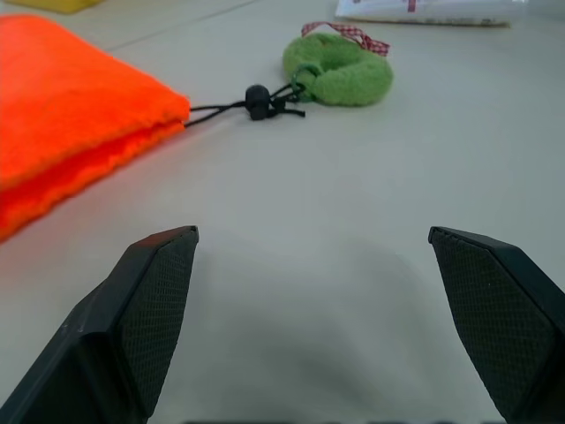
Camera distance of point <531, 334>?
6.2 cm

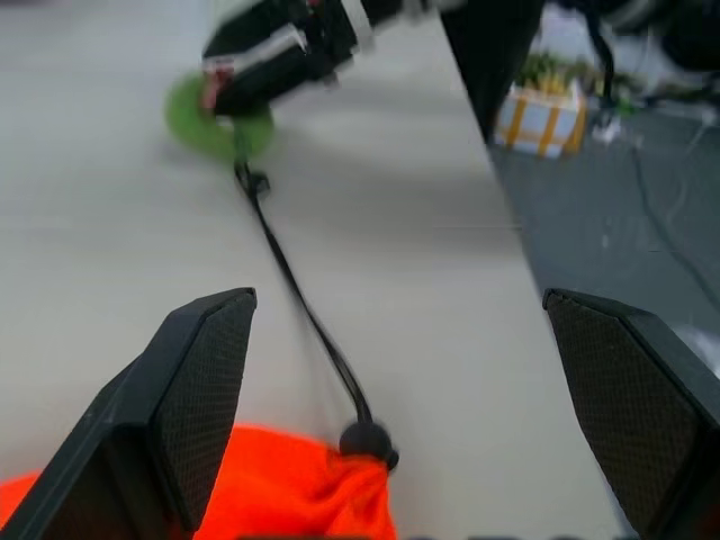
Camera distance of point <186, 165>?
25.6 cm

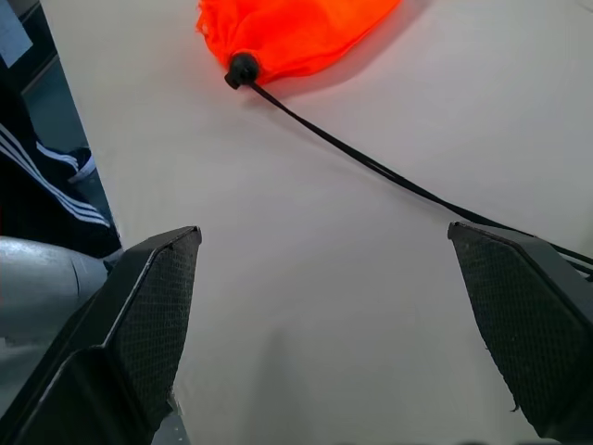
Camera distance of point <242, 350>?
13.0 cm

